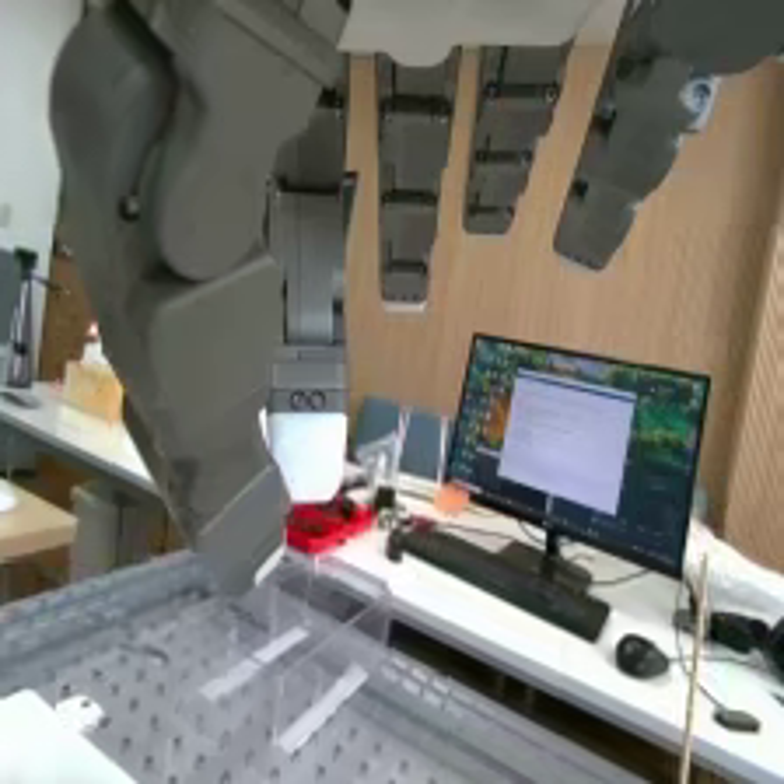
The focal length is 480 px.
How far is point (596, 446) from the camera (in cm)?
106.4
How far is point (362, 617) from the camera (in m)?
0.458
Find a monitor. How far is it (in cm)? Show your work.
Location: (600, 453)
Edges: (457, 434), (695, 476)
Size in pixels = √((695 - 457)² + (476 - 434)²) = 242 px
True size ≈ 52.2 cm
Distance = focal length · true size / size in pixels = 480 · 52.2 / 242 = 103.5 cm
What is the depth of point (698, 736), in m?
0.650
